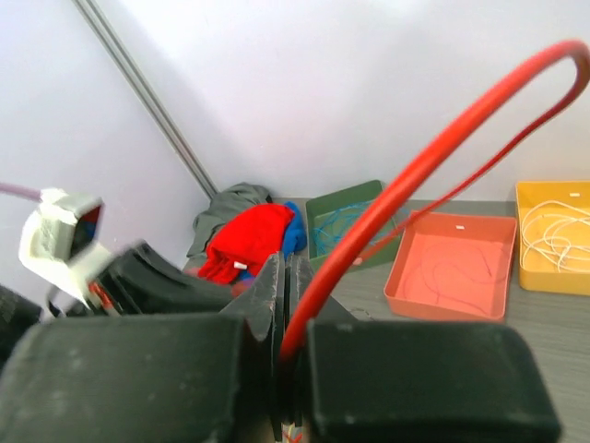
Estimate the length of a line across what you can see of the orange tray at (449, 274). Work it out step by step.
Real size ≈ 19.7 cm
Edges: (393, 263), (509, 271)
Size in the image = √((509 - 393)² + (271 - 263)²) = 116 px
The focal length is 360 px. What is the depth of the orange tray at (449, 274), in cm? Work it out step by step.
Depth = focal length · real size / size in the image = 360 · 19.7 / 116 = 61.1 cm
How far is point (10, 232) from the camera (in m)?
0.670
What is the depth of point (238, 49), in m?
0.709
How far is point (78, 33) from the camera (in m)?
0.753
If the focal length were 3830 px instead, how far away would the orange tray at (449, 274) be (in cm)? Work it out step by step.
Depth = focal length · real size / size in the image = 3830 · 19.7 / 116 = 650.4 cm
